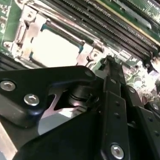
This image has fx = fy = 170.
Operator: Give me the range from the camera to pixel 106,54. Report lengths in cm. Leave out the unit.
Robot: 16.5
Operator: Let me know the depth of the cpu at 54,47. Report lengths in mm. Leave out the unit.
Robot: 170
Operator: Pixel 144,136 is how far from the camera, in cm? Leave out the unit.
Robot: 8.0
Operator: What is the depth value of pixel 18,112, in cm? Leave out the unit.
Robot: 7.2
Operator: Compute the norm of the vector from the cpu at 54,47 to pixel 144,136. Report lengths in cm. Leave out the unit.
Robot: 12.3
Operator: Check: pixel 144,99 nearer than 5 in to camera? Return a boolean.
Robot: false
